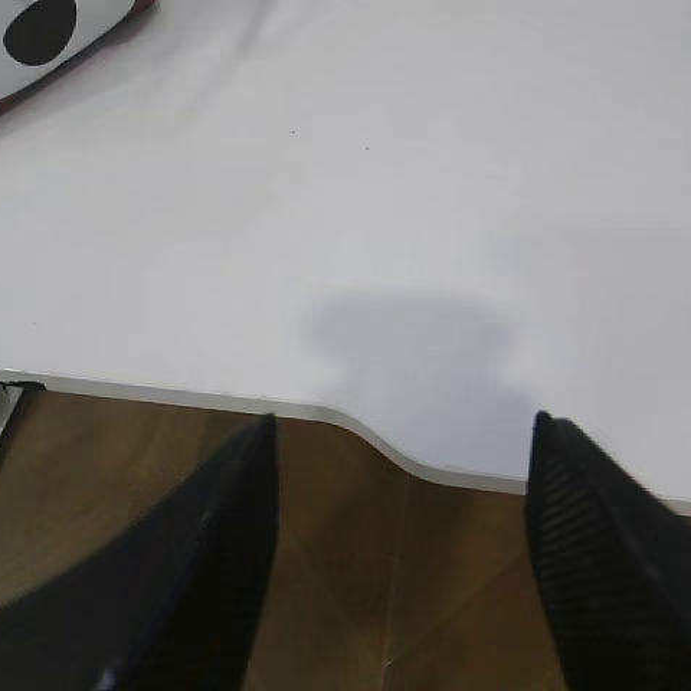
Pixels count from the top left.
Projected onto the approach axis, the distance from the fingertips to the bag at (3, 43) comes to 13.8in.
To grasp the bag, the jaws have to slide left.
